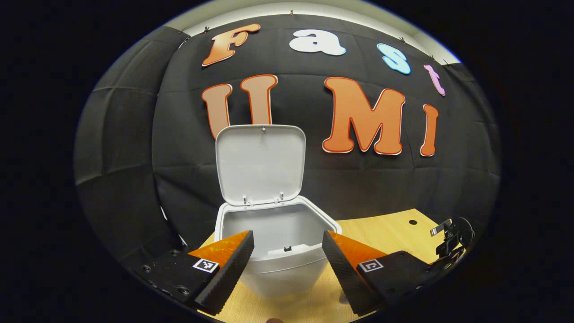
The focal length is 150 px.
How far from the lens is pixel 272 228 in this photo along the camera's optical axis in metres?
0.405

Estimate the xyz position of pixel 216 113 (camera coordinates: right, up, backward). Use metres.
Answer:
(-0.282, 0.233, -0.485)

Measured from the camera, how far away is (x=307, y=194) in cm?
60.1

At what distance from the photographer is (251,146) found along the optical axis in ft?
1.022

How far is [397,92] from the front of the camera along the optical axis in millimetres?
400

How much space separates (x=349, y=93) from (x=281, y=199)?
18.84 inches

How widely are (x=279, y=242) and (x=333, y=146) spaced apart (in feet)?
1.451

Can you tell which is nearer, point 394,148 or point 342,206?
point 394,148

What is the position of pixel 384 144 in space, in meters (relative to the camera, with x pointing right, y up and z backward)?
(0.402, 0.101, -0.490)

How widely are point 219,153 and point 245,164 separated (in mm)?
68

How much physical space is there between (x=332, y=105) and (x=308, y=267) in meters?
0.543

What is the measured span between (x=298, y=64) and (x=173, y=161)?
0.718m

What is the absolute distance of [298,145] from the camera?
1.152ft

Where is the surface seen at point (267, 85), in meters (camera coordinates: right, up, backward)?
(-0.069, 0.311, -0.414)

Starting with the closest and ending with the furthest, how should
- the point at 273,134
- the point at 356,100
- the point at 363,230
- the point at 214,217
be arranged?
the point at 273,134 → the point at 356,100 → the point at 363,230 → the point at 214,217

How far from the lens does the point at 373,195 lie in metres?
0.595

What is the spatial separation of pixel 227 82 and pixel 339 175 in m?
0.630

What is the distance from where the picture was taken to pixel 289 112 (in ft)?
1.561

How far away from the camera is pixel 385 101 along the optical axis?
1.391 feet

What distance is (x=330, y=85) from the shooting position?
0.429m

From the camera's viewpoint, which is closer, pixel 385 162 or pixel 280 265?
pixel 280 265

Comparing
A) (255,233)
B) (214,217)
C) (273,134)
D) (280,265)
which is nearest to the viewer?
(280,265)
